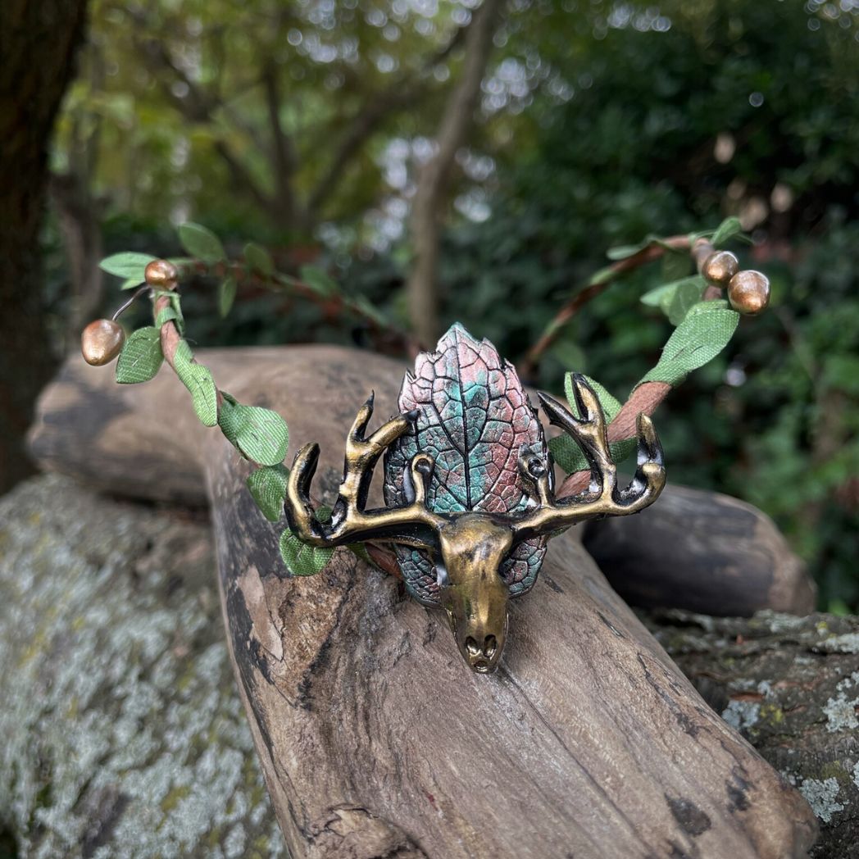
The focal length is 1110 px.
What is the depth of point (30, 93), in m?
0.484
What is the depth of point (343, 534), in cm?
23.8
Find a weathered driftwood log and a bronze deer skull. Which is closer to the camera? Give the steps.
Weathered driftwood log: at (701, 557), depth ≈ 37.9 cm
Bronze deer skull: at (470, 485), depth ≈ 24.7 cm
Compare the depths: 24.7 < 37.9
Closer: bronze deer skull
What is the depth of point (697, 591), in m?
0.376
